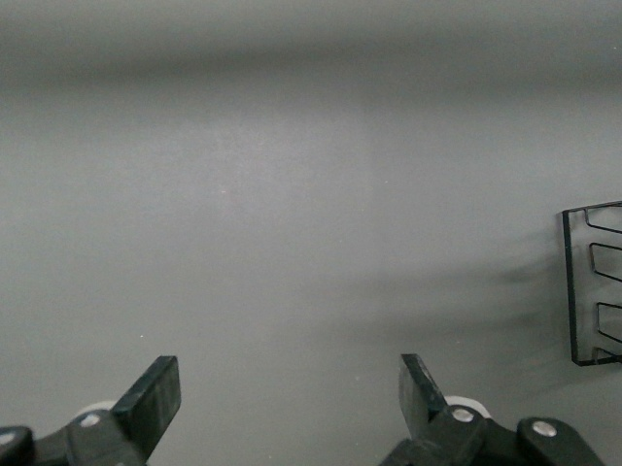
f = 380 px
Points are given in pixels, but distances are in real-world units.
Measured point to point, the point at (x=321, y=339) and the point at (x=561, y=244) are 372 mm apart.
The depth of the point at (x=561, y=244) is 535 mm.
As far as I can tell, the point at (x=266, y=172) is 539 mm from the camera.
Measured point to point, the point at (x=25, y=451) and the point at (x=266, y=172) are 465 mm apart.
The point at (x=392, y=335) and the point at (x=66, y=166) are 538 mm apart.
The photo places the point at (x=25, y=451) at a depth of 98 mm.
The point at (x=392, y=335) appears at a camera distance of 554 mm.
